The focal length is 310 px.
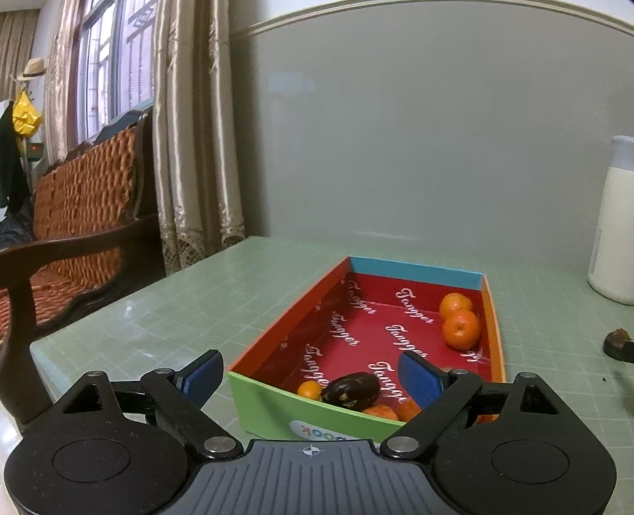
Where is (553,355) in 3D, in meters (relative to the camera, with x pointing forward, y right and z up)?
(0.245, 0.249, -0.097)

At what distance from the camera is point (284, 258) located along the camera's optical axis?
22.20 inches

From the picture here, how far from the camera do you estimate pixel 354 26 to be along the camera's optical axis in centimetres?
52.2

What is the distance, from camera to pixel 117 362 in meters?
0.257

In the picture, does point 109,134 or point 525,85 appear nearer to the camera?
point 525,85

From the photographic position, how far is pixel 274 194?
0.723m

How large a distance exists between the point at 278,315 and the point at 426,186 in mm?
383

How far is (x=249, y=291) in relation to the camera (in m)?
0.425

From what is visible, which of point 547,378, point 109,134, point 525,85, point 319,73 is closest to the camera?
point 547,378

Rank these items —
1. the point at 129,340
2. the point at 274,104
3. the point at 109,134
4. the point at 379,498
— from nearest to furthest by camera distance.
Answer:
the point at 379,498, the point at 129,340, the point at 274,104, the point at 109,134

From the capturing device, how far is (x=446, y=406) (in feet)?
0.240

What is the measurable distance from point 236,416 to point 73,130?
193.3 cm

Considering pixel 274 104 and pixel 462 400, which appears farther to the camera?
pixel 274 104

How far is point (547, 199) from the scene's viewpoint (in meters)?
0.449

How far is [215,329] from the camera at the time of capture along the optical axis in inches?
12.82

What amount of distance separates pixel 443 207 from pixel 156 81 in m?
0.702

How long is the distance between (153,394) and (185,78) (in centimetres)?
72.5

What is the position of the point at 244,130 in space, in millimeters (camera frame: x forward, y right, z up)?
(713, -178, 316)

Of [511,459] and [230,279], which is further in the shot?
[230,279]

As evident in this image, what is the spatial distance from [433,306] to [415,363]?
248mm

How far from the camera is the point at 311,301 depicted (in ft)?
0.946

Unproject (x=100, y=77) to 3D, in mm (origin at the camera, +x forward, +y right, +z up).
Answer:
(1325, -1309, 1139)

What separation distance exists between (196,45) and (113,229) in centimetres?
48.4
